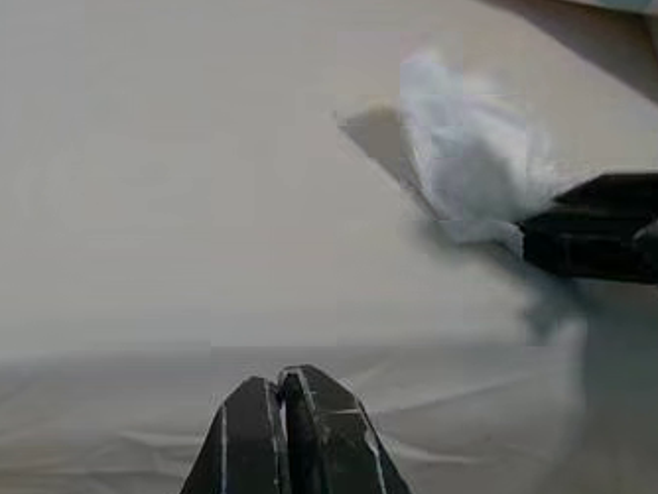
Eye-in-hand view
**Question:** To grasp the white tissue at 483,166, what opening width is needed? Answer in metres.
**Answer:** Just about 0.075 metres.

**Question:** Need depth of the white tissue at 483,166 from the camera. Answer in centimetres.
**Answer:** The depth is 34.1 centimetres.

